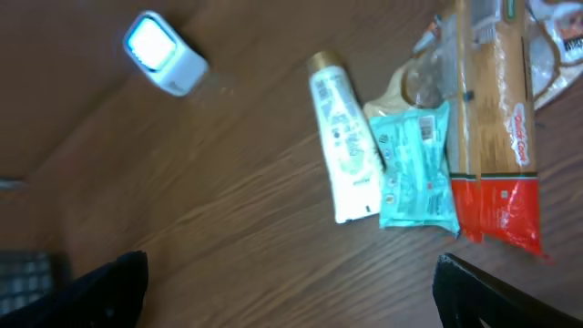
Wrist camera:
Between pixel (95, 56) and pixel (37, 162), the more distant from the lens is pixel (37, 162).
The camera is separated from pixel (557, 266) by 26.9cm.
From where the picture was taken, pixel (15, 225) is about 82.7cm away.
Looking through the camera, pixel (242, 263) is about 43.7cm away.
